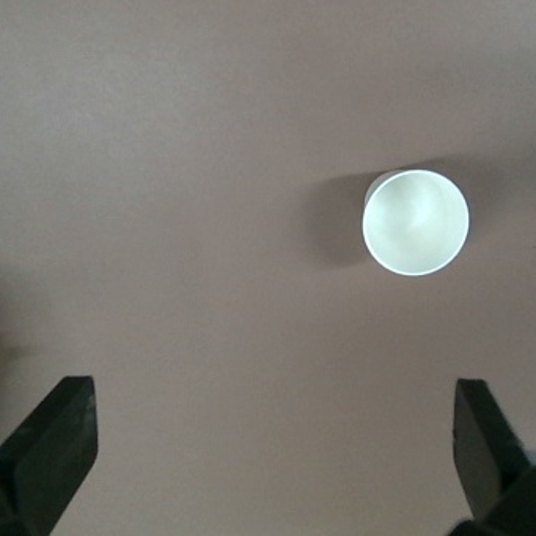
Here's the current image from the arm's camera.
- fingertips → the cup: 37.1 cm.
